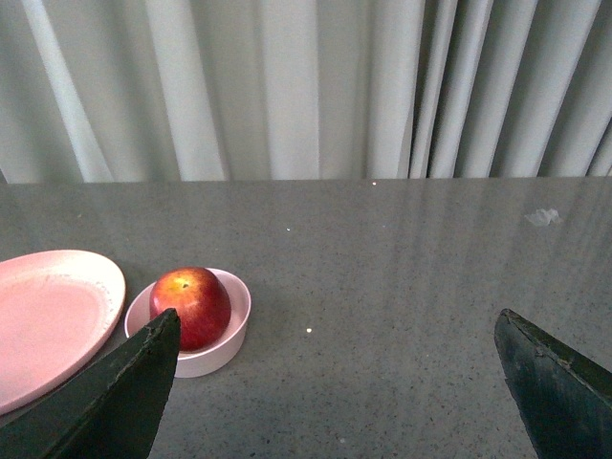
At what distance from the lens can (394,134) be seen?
0.65m

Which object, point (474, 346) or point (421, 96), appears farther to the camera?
point (421, 96)

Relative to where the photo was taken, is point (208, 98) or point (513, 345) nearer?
point (513, 345)

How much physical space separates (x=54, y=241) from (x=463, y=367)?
1.865 feet

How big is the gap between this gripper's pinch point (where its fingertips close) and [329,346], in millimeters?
302

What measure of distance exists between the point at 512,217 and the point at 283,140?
40.2 cm

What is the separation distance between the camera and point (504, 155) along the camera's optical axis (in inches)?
27.81

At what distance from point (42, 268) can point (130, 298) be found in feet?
0.44

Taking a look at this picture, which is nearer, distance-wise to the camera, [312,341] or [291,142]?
[312,341]

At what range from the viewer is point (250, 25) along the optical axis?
23.19 inches

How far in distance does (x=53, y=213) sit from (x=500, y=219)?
0.72 m

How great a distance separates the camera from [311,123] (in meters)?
0.66

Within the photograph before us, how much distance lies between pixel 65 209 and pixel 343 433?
57.8 cm

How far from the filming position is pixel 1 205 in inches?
25.51

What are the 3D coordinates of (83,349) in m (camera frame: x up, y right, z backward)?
(-0.111, -0.215, -0.364)

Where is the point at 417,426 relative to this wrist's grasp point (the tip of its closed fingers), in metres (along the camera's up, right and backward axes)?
(-0.139, 0.085, -0.217)

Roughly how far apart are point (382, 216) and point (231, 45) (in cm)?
36.5

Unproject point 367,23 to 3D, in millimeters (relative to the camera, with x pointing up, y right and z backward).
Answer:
(321, 93, -576)

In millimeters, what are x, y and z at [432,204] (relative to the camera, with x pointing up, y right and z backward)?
(51, 213, -642)

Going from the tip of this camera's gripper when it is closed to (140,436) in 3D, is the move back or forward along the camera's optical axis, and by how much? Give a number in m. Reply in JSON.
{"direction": "back", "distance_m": 0.020}

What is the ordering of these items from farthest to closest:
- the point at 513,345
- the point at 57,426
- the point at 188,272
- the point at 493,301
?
the point at 493,301 > the point at 188,272 > the point at 513,345 > the point at 57,426

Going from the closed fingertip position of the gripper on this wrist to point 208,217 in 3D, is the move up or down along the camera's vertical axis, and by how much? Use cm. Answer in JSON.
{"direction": "up", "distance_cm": 4.9}

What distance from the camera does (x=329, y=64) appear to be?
0.61 m

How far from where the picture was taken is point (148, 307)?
15.41 inches

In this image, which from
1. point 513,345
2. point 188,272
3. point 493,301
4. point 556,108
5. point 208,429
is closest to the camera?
point 513,345

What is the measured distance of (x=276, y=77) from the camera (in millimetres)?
619

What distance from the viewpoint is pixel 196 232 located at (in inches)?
22.46
